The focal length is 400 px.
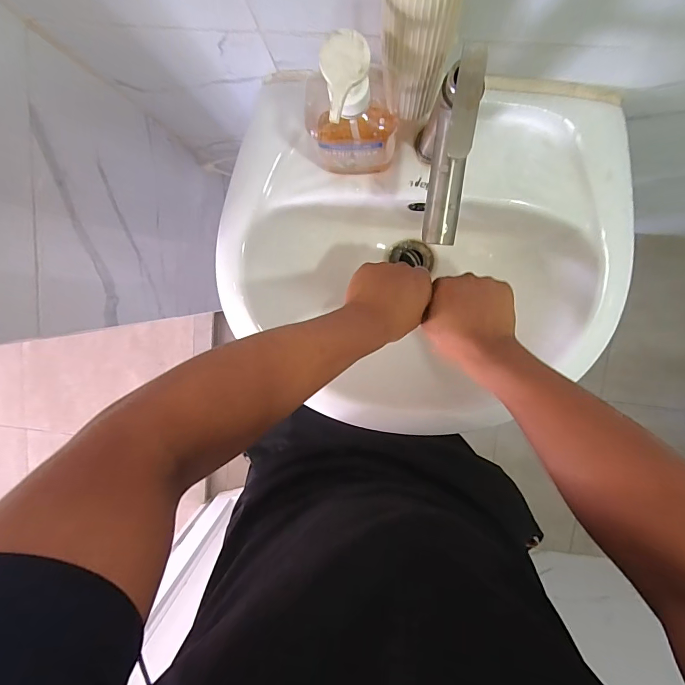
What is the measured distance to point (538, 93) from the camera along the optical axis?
41.4 centimetres

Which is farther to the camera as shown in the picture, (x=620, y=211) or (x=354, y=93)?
(x=620, y=211)

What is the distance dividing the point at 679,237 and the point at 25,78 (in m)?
1.472

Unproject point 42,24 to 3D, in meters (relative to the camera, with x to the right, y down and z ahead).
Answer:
(-0.289, -0.307, 0.383)

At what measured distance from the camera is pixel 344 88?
25.9cm

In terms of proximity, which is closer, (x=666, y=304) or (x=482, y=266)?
(x=482, y=266)

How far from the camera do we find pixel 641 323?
4.056 feet

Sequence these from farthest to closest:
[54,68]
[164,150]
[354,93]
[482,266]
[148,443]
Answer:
[164,150]
[482,266]
[54,68]
[354,93]
[148,443]

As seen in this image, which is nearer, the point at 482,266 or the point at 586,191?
the point at 586,191

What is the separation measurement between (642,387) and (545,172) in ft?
3.741

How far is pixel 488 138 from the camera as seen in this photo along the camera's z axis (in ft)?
1.470

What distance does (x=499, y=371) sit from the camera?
38.0cm

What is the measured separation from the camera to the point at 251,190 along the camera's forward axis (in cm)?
46.8

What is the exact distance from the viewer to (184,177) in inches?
27.43

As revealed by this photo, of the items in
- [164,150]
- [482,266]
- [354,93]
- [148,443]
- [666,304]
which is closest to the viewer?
[148,443]

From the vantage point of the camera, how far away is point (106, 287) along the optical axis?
531 millimetres

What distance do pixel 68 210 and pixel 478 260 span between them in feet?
1.684

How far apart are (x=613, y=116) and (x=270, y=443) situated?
551mm

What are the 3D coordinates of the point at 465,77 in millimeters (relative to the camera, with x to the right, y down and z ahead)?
(83, -180, 269)

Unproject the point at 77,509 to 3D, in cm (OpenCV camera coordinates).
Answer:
(-12.0, 7.5, 17.9)

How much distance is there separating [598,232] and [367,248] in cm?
28.3

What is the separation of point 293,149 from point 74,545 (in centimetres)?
42.2

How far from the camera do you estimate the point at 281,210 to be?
476mm
